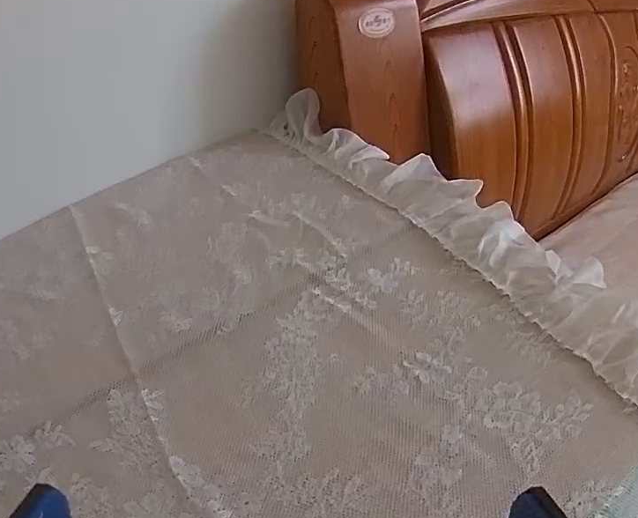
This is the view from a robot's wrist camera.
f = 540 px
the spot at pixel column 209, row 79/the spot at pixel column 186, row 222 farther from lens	the spot at pixel column 209, row 79
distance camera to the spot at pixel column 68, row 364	15.6 inches
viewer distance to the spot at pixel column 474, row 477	12.5 inches
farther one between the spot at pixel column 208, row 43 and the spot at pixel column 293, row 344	the spot at pixel column 208, row 43
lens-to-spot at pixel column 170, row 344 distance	16.1 inches
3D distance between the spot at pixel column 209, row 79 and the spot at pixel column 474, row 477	20.8 inches
